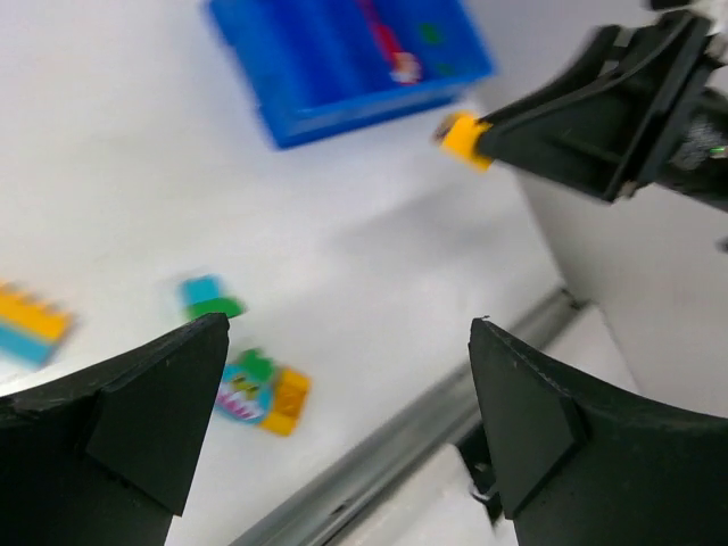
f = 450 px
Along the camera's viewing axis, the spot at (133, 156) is 43 centimeters out.
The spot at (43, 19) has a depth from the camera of 41 centimeters.
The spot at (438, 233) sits 61 centimeters from the camera.
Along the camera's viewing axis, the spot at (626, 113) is 25 centimeters out.
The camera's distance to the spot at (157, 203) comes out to 43 centimeters.
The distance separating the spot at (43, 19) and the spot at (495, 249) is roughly 59 centimeters.
